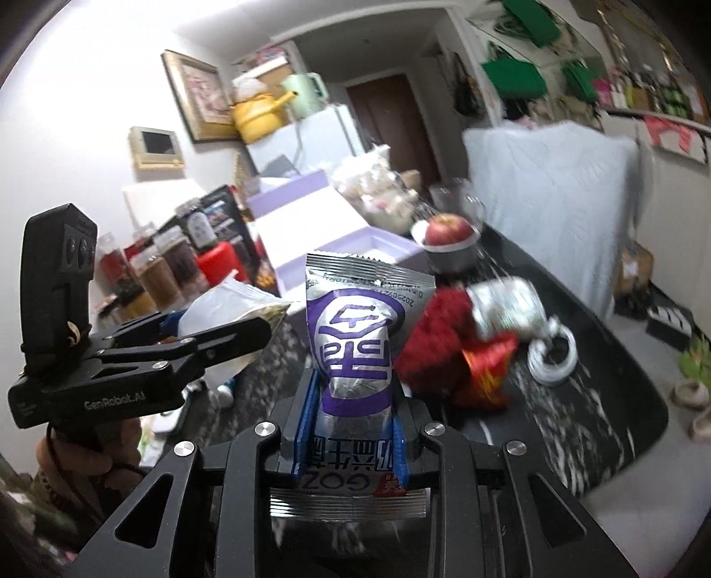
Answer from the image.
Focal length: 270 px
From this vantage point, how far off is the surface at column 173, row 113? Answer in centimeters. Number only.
67.6
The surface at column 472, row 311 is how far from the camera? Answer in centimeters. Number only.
22.6
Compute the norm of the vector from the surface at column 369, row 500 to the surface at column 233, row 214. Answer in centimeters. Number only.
66.1
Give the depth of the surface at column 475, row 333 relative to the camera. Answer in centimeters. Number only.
22.3
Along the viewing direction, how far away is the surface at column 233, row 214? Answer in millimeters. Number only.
601
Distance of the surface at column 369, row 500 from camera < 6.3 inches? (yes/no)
Yes.
